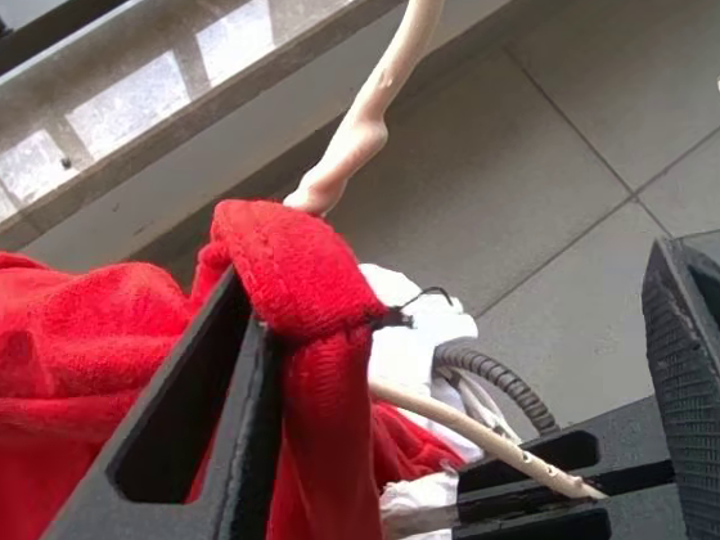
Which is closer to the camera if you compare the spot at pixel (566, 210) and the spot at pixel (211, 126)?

the spot at pixel (211, 126)

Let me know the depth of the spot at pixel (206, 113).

0.653 m

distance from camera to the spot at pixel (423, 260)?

0.897 m

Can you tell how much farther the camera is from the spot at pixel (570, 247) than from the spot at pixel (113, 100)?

0.272 m

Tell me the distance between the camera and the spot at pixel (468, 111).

0.960 m

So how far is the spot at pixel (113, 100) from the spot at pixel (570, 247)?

0.503 m

